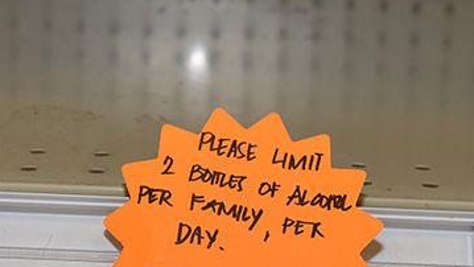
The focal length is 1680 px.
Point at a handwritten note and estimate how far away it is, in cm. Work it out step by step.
Location: (242, 243)
Edges: (104, 225), (361, 257)
Size in pixels = sqrt((361 - 104)^2 + (257 - 225)^2) = 259 px
True size ≈ 8.7 cm
Distance from the camera = focal length * true size / size in pixels = 1680 * 8.7 / 259 = 56.4 cm
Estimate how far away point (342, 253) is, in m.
0.57
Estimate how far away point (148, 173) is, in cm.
57.2
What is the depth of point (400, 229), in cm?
58.0
